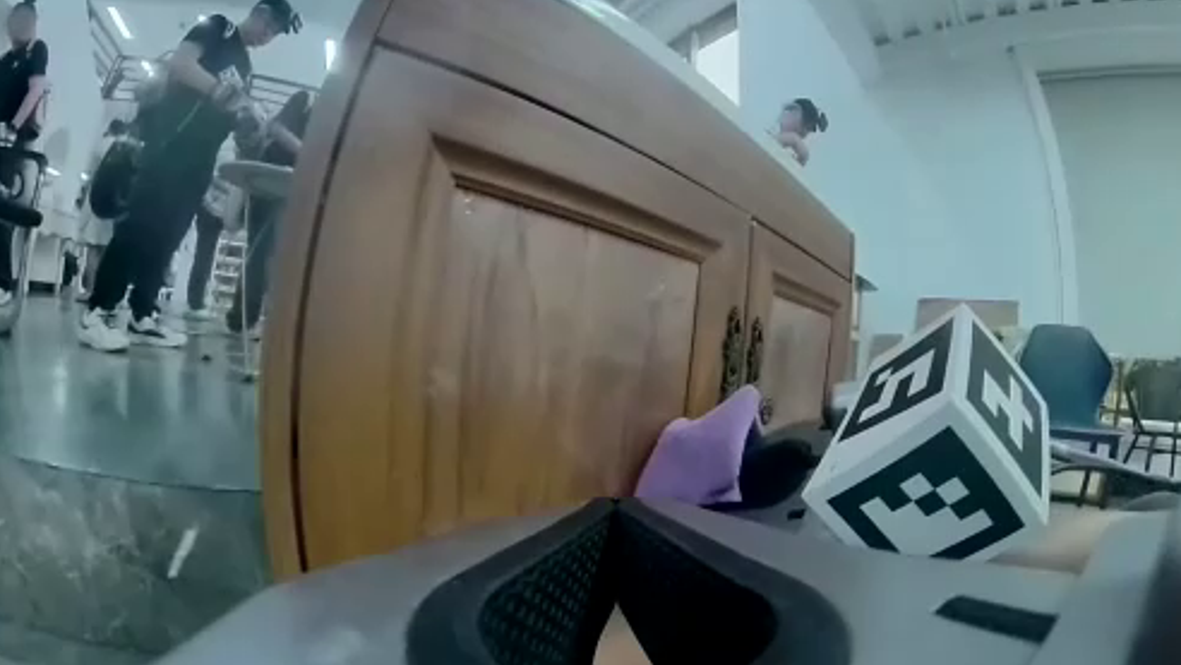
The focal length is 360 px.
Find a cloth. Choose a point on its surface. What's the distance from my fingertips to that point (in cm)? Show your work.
Where the fingertips would meet: at (627, 488), depth ≈ 11.0 cm
Cloth: at (692, 466), depth ≈ 20.3 cm
Ahead = object depth - fingertip depth = 20.3 - 11.0 = 9.3 cm
Right of the fingertips ≈ 4.5 cm
Down from the fingertips ≈ 3.2 cm
Distance = sqrt(ahead^2 + right^2 + down^2) = sqrt(9.3^2 + 4.5^2 + 3.2^2) = 10.8 cm
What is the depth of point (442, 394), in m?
0.152
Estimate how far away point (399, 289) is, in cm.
13.4
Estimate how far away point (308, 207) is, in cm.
11.0
